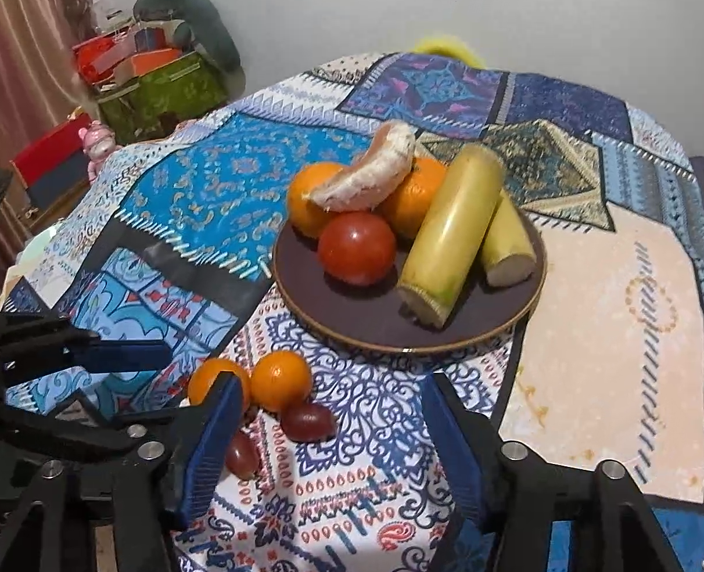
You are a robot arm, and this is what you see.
I'd like the distance from the camera to the point at column 45, row 256. Reply in plain English.
Answer:
The camera sees the point at column 45, row 256 at a depth of 0.318 m.
Estimate the distance from the camera to the point at column 363, row 249. Reply in plain English.
Answer:
Looking through the camera, the point at column 363, row 249 is about 0.211 m away.
how far between the point at column 45, row 256 and the point at column 363, row 249
Reply in plain English.
Answer:
The distance of the point at column 45, row 256 from the point at column 363, row 249 is about 0.393 m.
Distance of the point at column 496, row 347 from the lens? Reply in plain English.
Answer:
In this image, the depth of the point at column 496, row 347 is roughly 0.198 m.
Hey, which is nearer the camera, the point at column 592, row 536 or the point at column 408, row 309? Reply in plain English.
Answer:
Comparing the point at column 592, row 536 with the point at column 408, row 309, the nearer to the camera is the point at column 592, row 536.
What distance is the point at column 300, row 385 from the camera at? Reply in plain English.
Answer:
Measured from the camera, the point at column 300, row 385 is 0.174 m away.
What's the z-distance of the point at column 208, row 468 from the camera? Reply in plain English.
Answer:
From where the picture was taken, the point at column 208, row 468 is about 0.077 m away.
